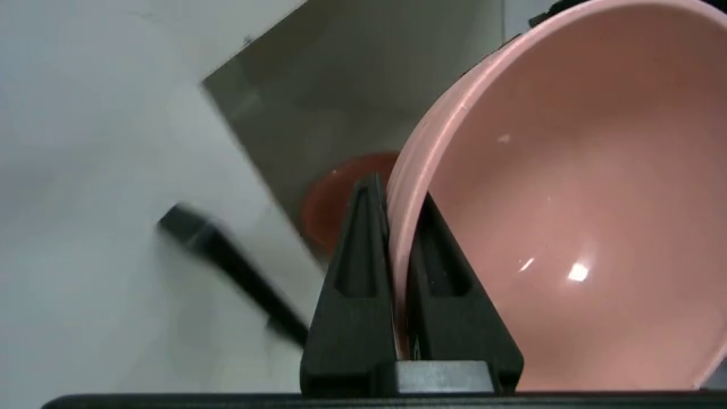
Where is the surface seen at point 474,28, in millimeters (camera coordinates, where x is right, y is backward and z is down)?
(135, -450, -224)

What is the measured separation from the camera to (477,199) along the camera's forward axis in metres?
0.157

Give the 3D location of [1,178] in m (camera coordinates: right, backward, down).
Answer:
(-0.086, -0.087, -0.008)

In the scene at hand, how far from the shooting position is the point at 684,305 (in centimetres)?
16.0

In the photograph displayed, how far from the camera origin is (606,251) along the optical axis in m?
0.173

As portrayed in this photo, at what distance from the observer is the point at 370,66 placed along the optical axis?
0.554 metres

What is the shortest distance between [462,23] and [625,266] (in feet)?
1.247

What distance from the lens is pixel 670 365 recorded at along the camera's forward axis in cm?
15.5

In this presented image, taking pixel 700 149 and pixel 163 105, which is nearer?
pixel 163 105

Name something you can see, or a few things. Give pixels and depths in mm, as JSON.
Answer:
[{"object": "plate", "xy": [329, 205], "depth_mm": 485}, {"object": "bowl", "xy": [568, 216], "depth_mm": 172}]

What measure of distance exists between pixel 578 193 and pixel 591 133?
28 millimetres

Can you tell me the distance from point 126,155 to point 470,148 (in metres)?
0.115

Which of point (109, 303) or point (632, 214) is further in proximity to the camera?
point (632, 214)

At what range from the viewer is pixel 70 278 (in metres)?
0.104

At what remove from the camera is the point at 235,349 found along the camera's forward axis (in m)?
0.164

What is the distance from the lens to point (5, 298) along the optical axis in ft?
0.304

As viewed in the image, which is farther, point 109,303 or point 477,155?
point 477,155

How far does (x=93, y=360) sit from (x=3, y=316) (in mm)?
30
